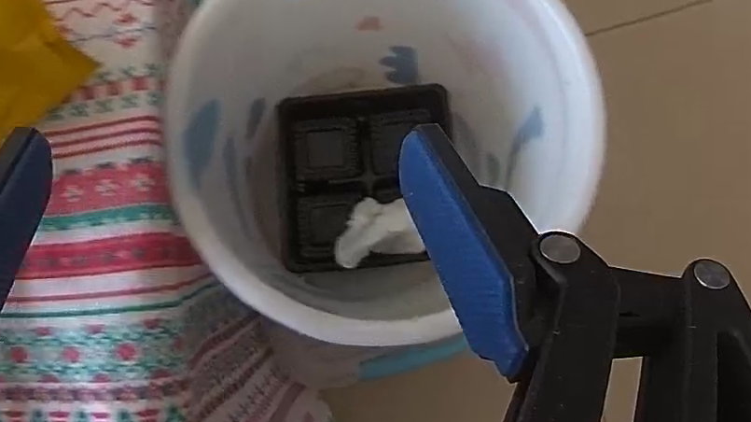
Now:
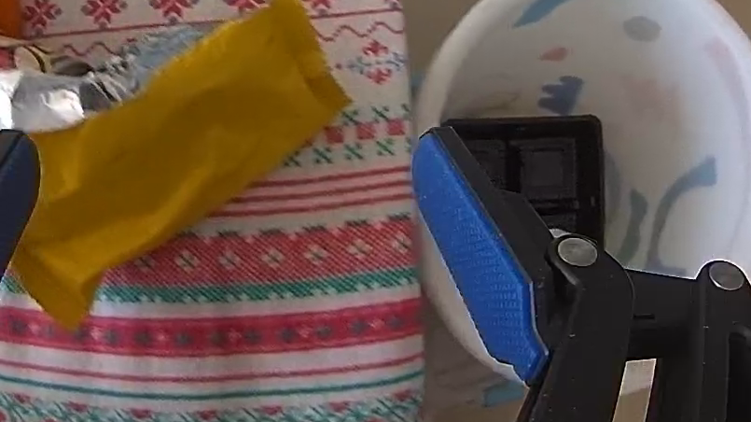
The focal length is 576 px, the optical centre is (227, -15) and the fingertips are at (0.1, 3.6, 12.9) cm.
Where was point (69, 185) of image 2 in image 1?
out of view
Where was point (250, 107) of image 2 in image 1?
out of view
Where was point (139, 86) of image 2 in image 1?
out of view
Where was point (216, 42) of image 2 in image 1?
out of view
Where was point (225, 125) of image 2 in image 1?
out of view
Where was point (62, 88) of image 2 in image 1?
out of view
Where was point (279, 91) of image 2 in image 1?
[19, 51]
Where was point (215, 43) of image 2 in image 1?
out of view
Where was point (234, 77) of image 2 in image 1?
out of view
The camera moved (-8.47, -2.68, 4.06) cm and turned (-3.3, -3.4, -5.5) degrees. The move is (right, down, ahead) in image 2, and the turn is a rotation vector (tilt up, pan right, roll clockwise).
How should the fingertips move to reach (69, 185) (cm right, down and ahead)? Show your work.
Same point in image 1: out of view, so can't triangulate
Depth ≈ 15.0 cm
Right of the camera ≈ -4.4 cm
Down from the camera ≈ 5.6 cm
From the fingertips = (right, down, depth) - fingertips = (-4.4, 5.6, 15.0) - (0.1, 3.6, 12.9) = (-4.5, 2.0, 2.1) cm
Between the fingers? no
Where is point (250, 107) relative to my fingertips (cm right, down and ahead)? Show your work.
Same point in image 1: out of view, so can't triangulate
Depth ≈ 17.0 cm
Right of the camera = (x - centre x) * depth / focal length = (250 - 227) * 17.0 / 576 = 0.7 cm
Down from the camera = (y - centre y) * depth / focal length = (107 - (-15)) * 17.0 / 576 = 3.6 cm
From the fingertips = (right, down, depth) - fingertips = (0.7, 3.6, 17.0) - (0.1, 3.6, 12.9) = (0.6, 0.0, 4.1) cm
Between the fingers? no
